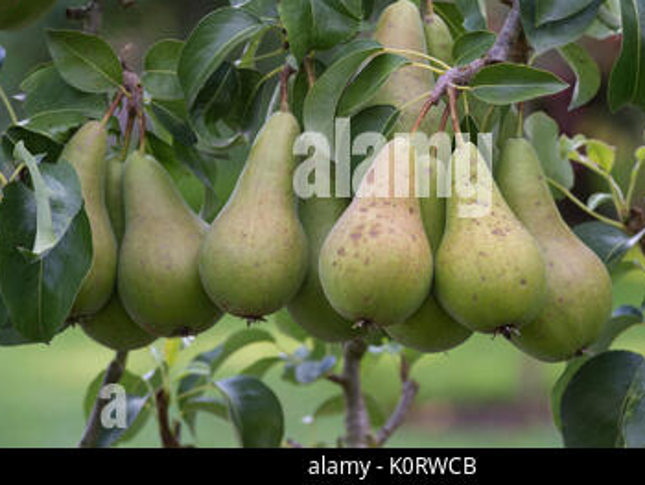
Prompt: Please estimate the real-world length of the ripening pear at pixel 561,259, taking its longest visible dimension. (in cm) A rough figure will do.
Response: 11cm

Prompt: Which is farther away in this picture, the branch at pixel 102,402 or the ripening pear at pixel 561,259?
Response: the branch

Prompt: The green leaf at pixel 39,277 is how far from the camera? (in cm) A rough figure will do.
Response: 82cm

